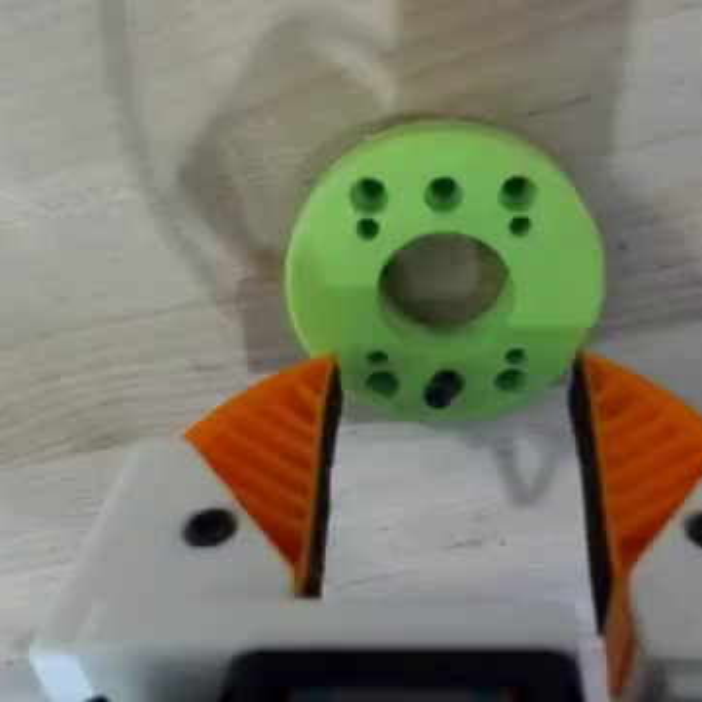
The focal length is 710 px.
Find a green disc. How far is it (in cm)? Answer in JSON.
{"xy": [441, 178], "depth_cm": 18.9}
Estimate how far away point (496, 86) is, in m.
0.190
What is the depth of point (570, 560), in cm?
27.5
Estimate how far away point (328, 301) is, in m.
0.198
